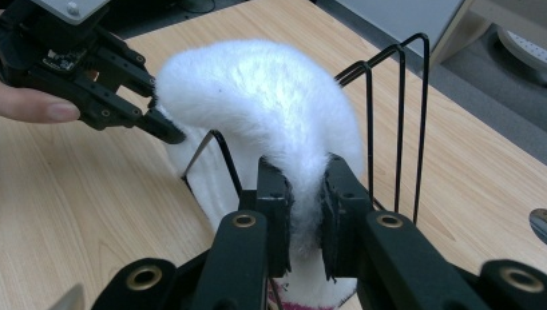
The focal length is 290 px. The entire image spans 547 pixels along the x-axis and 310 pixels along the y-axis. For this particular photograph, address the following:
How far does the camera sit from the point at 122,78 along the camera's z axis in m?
0.24

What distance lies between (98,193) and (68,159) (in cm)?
5.9

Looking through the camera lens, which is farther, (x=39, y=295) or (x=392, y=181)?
(x=392, y=181)

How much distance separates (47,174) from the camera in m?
0.30

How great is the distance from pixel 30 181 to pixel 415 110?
470 mm

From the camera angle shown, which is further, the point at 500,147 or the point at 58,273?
the point at 500,147

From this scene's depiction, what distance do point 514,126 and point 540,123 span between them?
5.36 inches

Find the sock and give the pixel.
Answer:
[258, 90]

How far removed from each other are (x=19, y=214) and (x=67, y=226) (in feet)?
0.16

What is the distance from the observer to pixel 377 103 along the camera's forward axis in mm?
405

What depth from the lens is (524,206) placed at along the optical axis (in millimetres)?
328

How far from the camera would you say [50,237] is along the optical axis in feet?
0.88

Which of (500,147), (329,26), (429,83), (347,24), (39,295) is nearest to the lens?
(39,295)

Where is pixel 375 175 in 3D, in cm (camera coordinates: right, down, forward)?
(11.7, 2.4, 33.5)

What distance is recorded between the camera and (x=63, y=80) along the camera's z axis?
19.4 cm

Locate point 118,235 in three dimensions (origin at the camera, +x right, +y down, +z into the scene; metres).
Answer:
(-0.146, 0.076, 0.272)

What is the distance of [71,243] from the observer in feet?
0.87

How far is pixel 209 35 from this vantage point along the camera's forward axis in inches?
18.12
